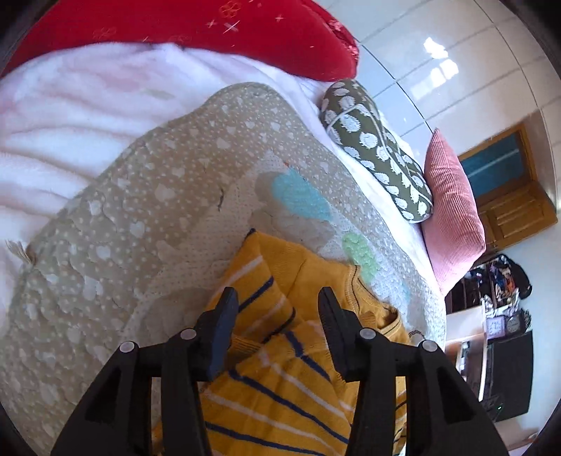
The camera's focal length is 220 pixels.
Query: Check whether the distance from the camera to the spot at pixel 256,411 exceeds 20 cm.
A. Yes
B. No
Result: B
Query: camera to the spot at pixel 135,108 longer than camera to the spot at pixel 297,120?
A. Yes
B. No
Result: B
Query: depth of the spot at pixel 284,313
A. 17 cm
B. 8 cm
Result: A
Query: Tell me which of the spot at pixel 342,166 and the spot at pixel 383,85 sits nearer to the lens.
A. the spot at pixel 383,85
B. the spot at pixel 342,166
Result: B
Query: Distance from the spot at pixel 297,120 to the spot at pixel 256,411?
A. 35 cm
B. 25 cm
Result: A
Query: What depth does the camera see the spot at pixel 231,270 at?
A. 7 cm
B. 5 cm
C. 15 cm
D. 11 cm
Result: C
